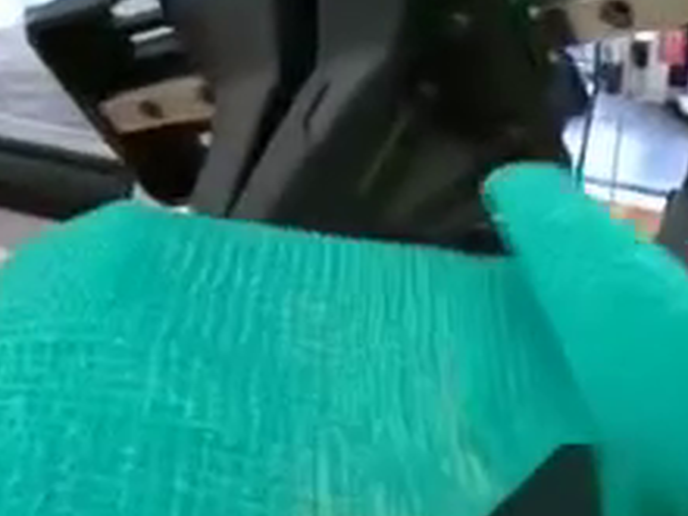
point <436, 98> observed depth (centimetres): 20.5
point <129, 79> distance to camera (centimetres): 25.3
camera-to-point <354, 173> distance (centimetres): 19.1
